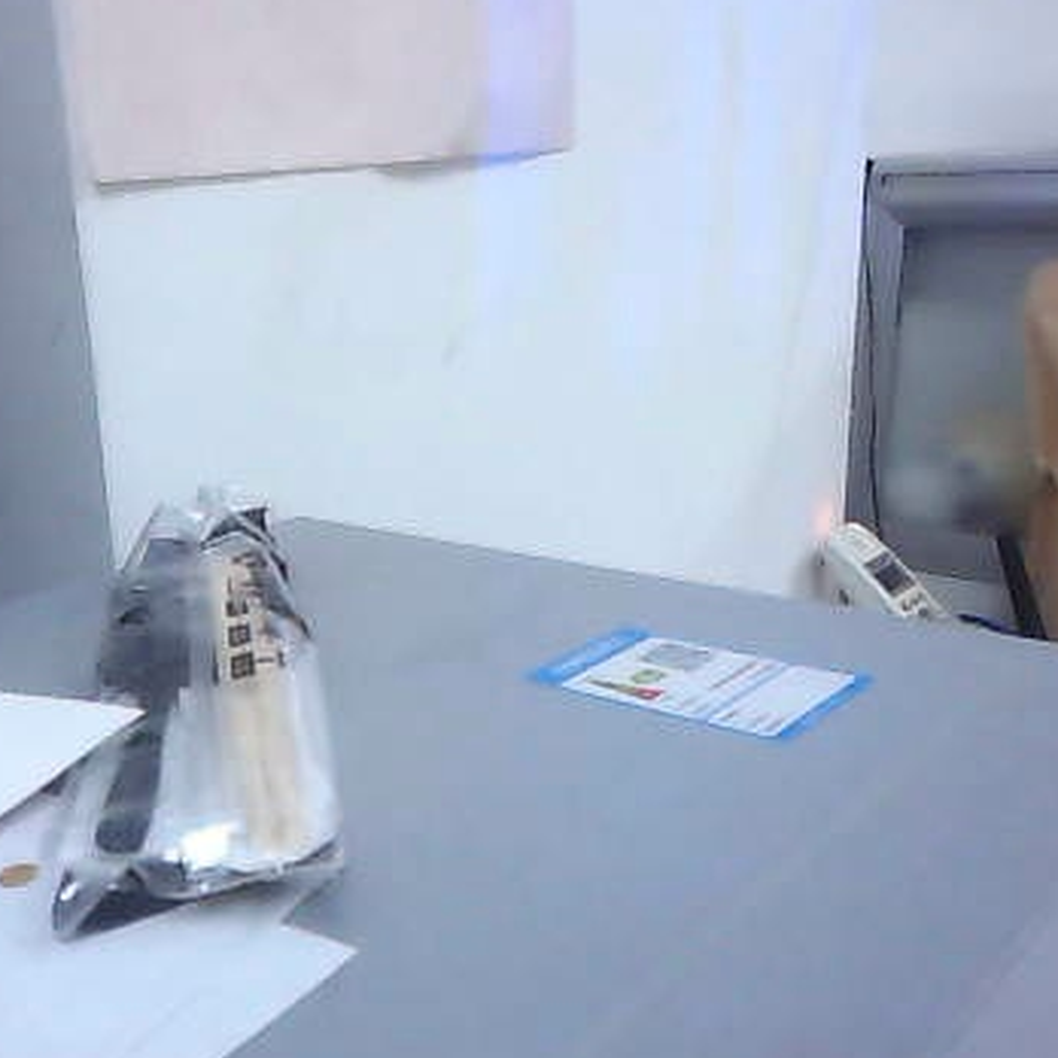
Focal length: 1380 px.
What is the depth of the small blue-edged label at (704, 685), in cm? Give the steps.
Actual span ≈ 6.4 cm
Edges: (566, 658), (832, 710)
Apparent span = √((832 − 566)² + (710 − 658)²) = 271 px
Depth = focal length × actual span ÷ apparent span = 1380 × 6.4 ÷ 271 = 32.6 cm
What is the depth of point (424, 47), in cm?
61.2
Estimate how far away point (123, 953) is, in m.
0.210
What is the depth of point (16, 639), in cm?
36.3
